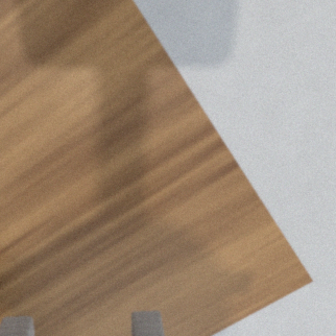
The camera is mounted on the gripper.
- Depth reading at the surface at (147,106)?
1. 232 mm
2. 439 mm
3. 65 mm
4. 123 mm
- 4. 123 mm
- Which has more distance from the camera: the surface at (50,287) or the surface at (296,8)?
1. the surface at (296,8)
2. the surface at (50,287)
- 2. the surface at (50,287)
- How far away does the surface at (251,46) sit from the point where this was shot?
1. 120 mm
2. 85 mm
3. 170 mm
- 1. 120 mm
